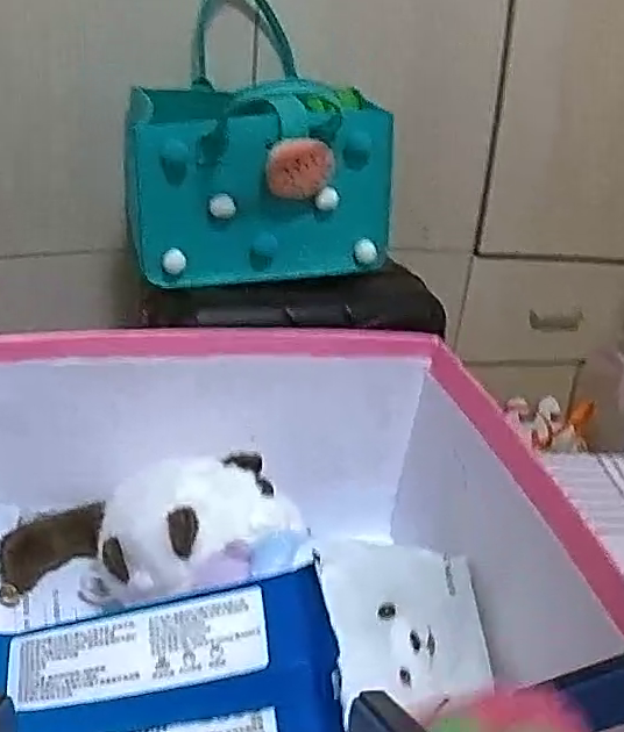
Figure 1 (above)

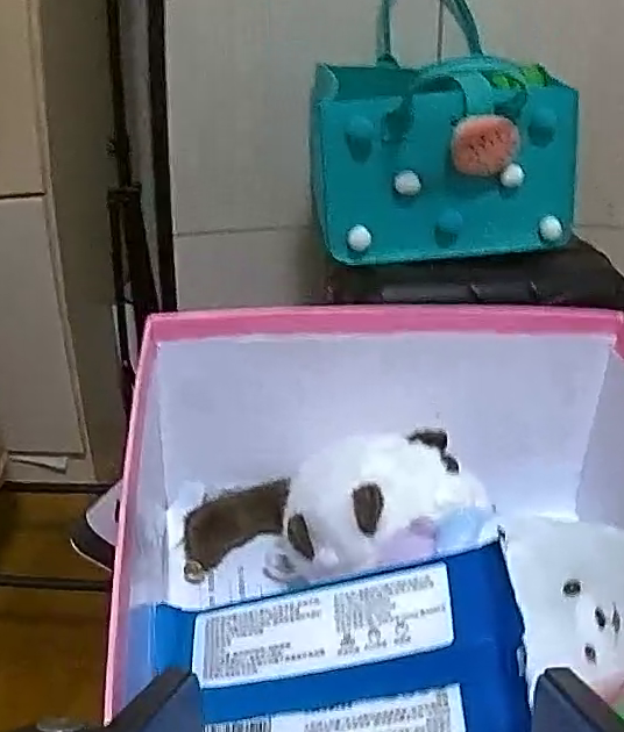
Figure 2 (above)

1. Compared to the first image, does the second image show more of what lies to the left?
yes
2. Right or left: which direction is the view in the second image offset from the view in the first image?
left
